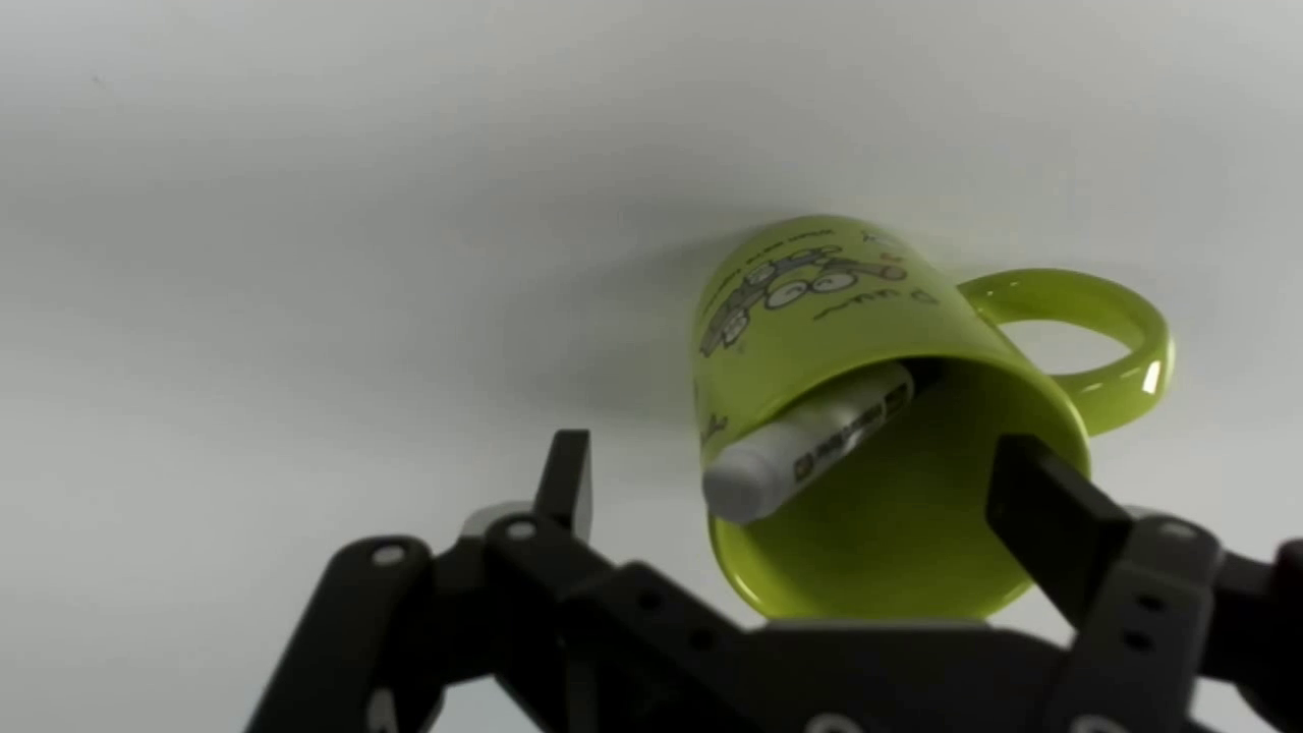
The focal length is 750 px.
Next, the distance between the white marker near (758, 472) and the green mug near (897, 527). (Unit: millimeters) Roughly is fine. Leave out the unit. 89
